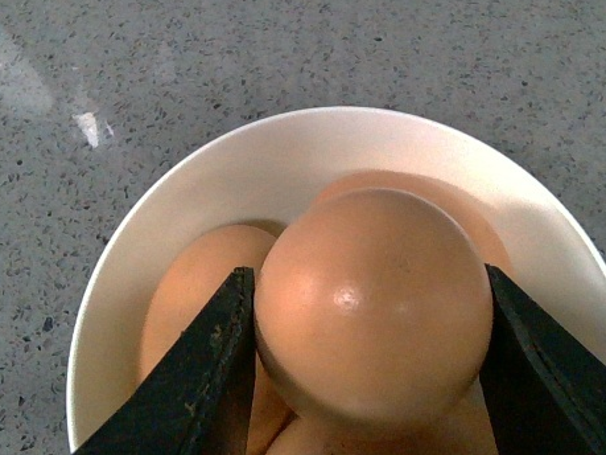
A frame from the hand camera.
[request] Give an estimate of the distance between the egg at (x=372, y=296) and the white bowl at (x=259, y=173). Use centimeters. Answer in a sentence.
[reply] The Euclidean distance from the egg at (x=372, y=296) to the white bowl at (x=259, y=173) measures 6.9 cm.
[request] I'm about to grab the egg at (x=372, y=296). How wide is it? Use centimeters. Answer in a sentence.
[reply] The egg at (x=372, y=296) has a width of 3.8 cm.
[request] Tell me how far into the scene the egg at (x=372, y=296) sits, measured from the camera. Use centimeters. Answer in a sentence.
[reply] The camera's distance to the egg at (x=372, y=296) comes out to 7.7 cm.
